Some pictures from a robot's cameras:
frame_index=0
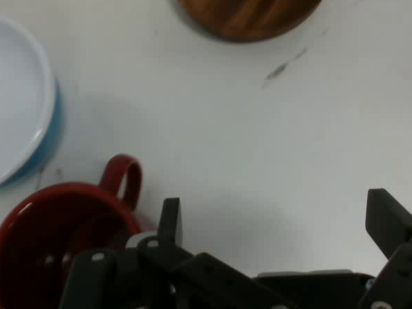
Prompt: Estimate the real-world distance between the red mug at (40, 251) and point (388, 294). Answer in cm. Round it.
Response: around 25 cm

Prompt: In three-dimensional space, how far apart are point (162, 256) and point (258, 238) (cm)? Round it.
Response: around 20 cm

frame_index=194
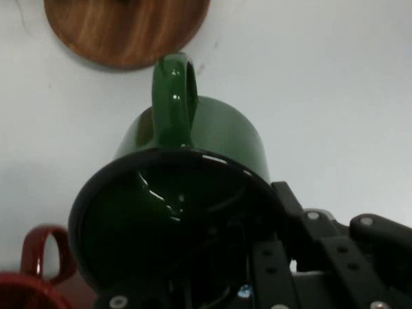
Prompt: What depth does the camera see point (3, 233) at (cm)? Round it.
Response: around 33 cm

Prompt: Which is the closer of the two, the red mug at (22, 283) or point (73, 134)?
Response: the red mug at (22, 283)

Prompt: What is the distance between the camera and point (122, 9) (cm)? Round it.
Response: around 36 cm

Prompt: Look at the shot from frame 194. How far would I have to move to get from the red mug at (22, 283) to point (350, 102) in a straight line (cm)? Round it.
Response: around 25 cm

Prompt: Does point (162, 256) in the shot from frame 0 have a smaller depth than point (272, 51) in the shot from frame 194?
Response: yep

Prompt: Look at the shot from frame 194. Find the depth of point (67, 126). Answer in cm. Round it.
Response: around 34 cm

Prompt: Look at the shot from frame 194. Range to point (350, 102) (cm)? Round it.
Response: around 32 cm

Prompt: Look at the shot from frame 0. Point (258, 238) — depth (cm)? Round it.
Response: around 32 cm

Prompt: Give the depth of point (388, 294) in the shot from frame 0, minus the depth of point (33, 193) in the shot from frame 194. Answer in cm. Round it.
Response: -23 cm

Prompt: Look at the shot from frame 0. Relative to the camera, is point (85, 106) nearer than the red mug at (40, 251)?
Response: nope

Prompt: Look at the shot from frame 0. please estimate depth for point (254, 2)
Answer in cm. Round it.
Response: around 36 cm

